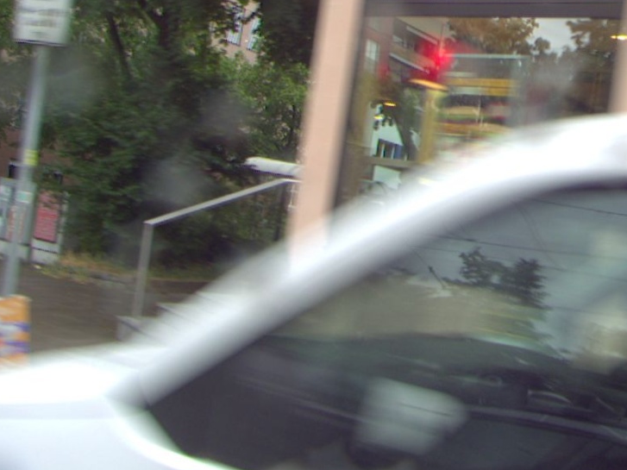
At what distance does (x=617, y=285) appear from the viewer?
131 cm

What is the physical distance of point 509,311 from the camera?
2168 mm

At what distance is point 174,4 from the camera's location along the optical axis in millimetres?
13741

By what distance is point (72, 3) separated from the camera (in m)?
6.22
